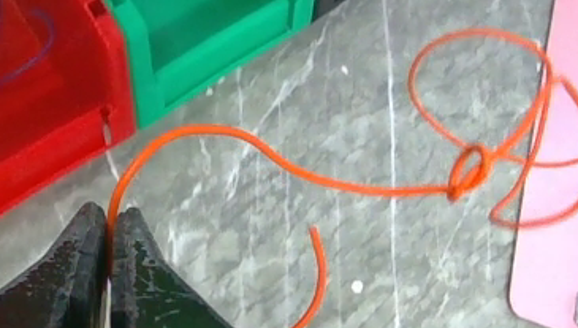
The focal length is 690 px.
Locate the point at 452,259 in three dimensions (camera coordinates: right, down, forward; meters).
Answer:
(0.099, 0.059, 0.464)

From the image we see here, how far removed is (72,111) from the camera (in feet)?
1.121

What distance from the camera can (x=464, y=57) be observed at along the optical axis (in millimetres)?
487

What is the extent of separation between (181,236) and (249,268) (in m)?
0.045

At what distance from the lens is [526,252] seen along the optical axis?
493 millimetres

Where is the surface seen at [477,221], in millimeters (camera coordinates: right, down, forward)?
(117, 36, 478)

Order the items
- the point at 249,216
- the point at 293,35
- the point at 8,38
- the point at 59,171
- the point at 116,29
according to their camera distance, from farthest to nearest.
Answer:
the point at 293,35 → the point at 249,216 → the point at 8,38 → the point at 59,171 → the point at 116,29

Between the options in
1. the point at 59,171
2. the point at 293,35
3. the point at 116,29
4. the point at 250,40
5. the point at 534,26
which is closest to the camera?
the point at 116,29

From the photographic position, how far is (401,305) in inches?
17.33

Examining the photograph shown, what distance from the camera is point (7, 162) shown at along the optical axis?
287 millimetres

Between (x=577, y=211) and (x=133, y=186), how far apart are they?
320 mm

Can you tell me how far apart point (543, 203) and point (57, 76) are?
339 mm

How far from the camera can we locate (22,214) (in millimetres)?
328

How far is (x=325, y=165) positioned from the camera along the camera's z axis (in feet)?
1.387

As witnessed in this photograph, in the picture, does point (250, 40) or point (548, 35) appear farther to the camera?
point (548, 35)

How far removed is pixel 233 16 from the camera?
1.222ft

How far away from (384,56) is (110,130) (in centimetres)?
20.5

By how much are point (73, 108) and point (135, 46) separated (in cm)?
7.3

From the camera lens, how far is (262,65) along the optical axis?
1.336 feet

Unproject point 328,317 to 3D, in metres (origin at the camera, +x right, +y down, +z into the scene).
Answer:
(0.021, 0.089, 0.413)

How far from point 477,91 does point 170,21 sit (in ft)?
0.727

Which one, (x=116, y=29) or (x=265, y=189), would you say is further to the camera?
(x=265, y=189)

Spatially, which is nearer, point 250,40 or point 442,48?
point 250,40
